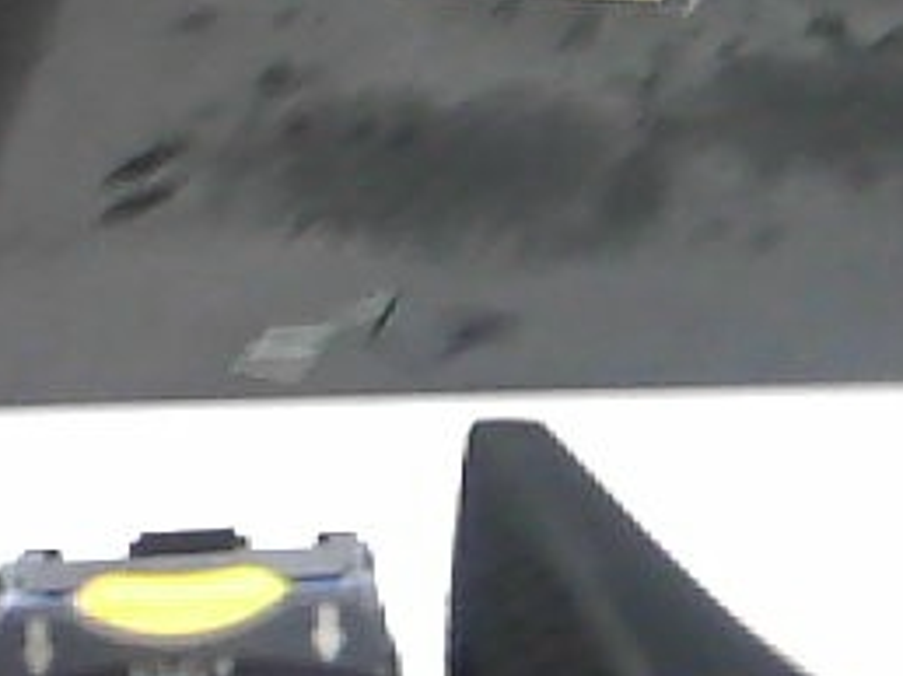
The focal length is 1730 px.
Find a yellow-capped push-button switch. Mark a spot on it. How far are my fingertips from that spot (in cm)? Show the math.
Where the fingertips would meet: pixel (207, 542), depth ≈ 12.0 cm
Yellow-capped push-button switch: pixel (141, 604), depth ≈ 11.2 cm
Ahead = object depth - fingertip depth = 11.2 - 12.0 = -0.8 cm
Right of the fingertips ≈ -0.4 cm
Down from the fingertips ≈ 0.2 cm
Total distance = √(ahead² + right² + down²) = √((-0.8)² + (-0.4)² + 0.2²) = 0.9 cm
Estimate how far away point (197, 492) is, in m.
0.385
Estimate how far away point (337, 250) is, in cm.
47.6
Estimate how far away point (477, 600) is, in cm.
11.0
